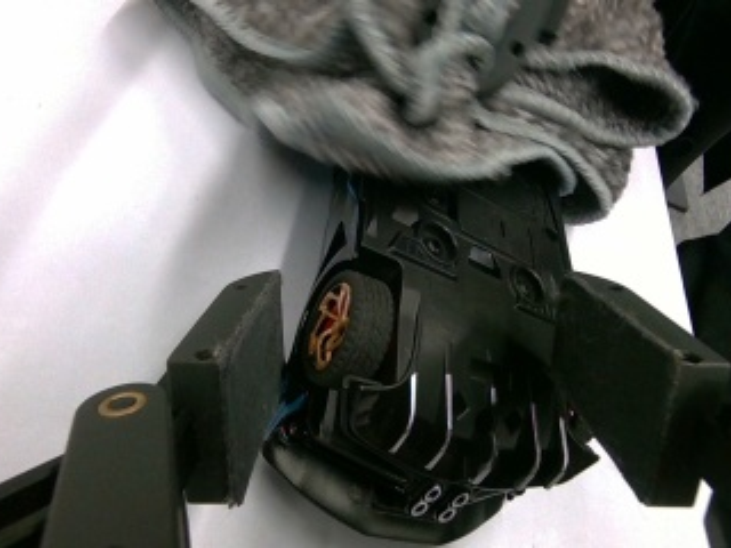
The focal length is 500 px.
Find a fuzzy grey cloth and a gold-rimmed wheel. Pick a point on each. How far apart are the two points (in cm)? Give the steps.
Fuzzy grey cloth: at (442, 78), depth ≈ 11.4 cm
Gold-rimmed wheel: at (343, 327), depth ≈ 8.3 cm
Gap in the image plane ≈ 5.8 cm
Depth gap = 11.4 - 8.3 = 3.1 cm
Straight-line distance = sqrt(gap in the image plane^2 + depth gap^2) = sqrt(5.8^2 + 3.1^2) = 6.6 cm
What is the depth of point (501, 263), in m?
0.103
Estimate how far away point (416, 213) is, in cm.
10.3
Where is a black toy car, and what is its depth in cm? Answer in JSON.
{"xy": [464, 261], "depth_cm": 9.9}
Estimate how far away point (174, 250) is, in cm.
13.0
